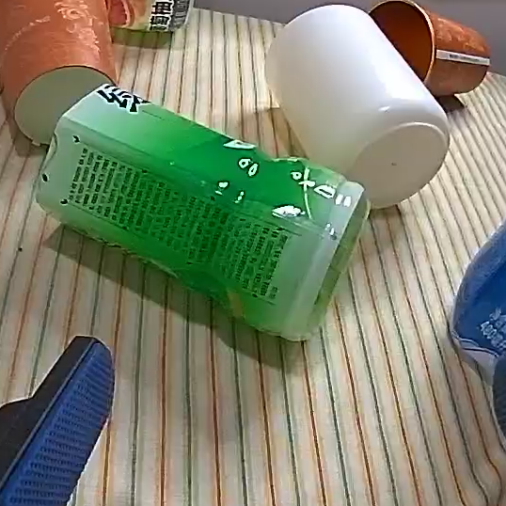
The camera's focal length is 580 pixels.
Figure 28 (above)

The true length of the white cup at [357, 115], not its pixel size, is 0.112 m.
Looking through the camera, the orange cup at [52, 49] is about 0.235 m away.
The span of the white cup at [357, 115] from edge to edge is 0.069 m.
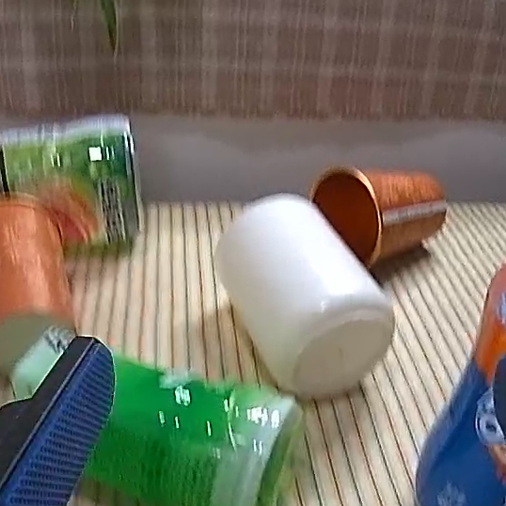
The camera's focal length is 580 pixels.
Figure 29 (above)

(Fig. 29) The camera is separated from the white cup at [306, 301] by 0.268 m.
